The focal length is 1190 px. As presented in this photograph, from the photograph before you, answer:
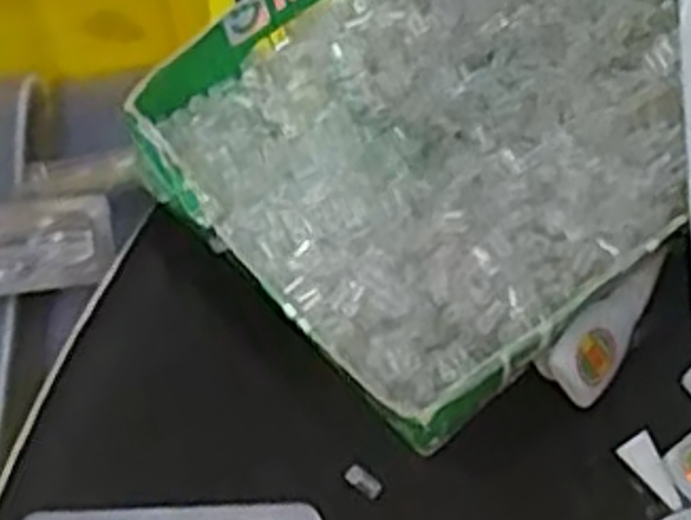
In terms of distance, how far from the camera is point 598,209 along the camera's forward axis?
0.509 metres

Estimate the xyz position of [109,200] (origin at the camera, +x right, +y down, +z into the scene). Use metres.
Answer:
(-0.149, -0.038, 0.761)

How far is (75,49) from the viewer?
86.7 centimetres

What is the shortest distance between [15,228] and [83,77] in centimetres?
16.5

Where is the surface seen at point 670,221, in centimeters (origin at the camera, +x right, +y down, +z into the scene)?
(13.8, -1.6, 50.1)

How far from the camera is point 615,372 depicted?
48.9 centimetres

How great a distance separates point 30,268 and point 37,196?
0.047 metres

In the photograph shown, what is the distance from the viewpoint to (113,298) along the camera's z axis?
1.717ft

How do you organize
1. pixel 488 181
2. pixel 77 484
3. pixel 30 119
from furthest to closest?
pixel 30 119, pixel 488 181, pixel 77 484

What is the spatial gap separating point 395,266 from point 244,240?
0.217ft

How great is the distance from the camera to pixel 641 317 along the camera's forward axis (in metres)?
0.501

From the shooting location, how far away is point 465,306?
48.9 cm

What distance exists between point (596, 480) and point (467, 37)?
0.725 ft

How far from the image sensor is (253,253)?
0.510 metres

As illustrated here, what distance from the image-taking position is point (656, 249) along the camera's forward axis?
0.495 meters

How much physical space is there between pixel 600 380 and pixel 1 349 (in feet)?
1.419

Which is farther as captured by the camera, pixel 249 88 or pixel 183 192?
pixel 249 88

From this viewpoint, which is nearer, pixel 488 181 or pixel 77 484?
pixel 77 484

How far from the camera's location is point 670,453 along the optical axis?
1.542ft

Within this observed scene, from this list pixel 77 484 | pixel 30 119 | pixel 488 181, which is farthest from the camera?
pixel 30 119

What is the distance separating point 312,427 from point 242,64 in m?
0.183

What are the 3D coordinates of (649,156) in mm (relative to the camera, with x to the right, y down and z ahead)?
(135, -46, 526)
